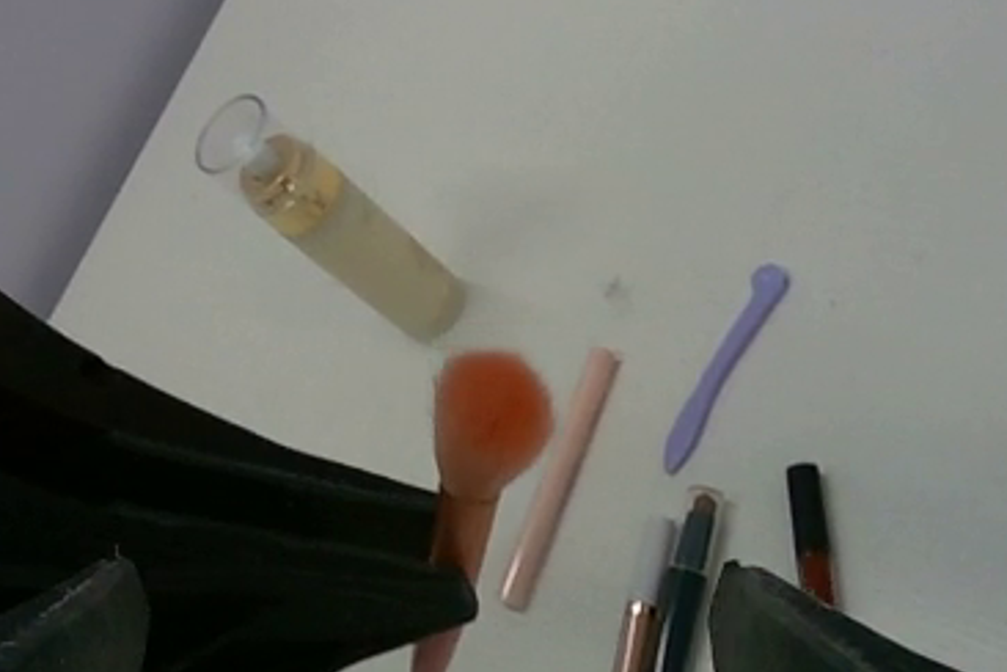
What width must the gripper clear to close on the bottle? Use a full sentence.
The physical width of the bottle comes out to 3.9 centimeters.
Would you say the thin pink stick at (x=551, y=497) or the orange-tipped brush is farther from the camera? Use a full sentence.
Checking the thin pink stick at (x=551, y=497) against the orange-tipped brush, the farther from the camera turns out to be the thin pink stick.
